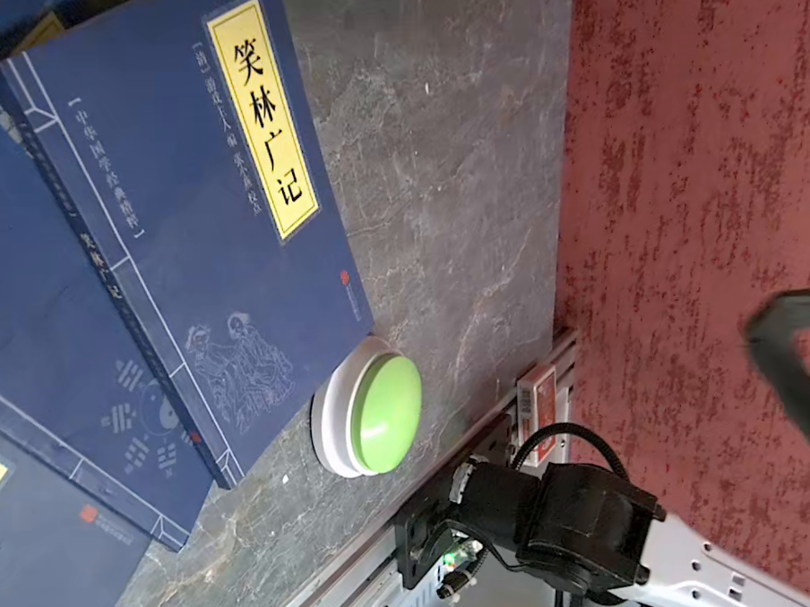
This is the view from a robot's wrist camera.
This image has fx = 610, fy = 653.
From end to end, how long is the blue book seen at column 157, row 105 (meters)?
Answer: about 0.183 meters
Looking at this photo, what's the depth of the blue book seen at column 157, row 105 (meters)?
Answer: about 0.228 meters
